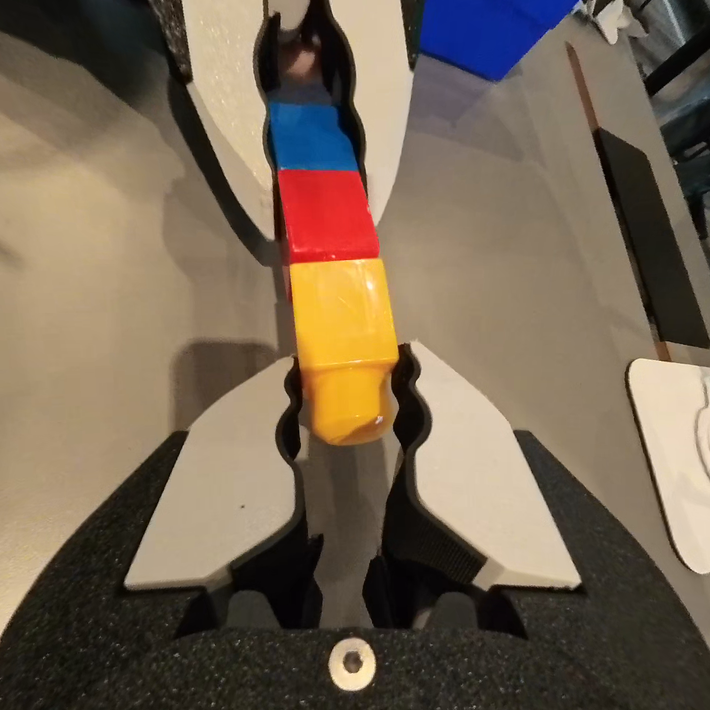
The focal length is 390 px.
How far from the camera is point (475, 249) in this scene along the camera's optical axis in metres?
0.288

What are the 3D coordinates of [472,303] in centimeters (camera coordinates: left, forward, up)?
(-7.8, 26.7, 3.3)

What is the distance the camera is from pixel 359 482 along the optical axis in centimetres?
18.5

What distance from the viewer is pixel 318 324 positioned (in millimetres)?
125

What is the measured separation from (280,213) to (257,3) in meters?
0.064

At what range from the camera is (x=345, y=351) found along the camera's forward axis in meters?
0.121

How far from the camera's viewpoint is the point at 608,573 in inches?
2.32

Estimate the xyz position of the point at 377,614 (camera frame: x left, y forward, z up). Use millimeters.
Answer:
(-10, 165, -116)

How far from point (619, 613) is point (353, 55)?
0.178 meters

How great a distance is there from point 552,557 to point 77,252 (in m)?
0.194

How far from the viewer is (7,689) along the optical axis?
1.78 inches

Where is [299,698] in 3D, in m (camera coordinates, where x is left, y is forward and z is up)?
(0.006, 0.041, -0.040)

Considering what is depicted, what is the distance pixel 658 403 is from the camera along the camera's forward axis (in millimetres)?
326

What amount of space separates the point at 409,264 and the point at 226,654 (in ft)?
0.760

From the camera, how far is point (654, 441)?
0.998ft

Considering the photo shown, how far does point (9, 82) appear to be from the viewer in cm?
17.8
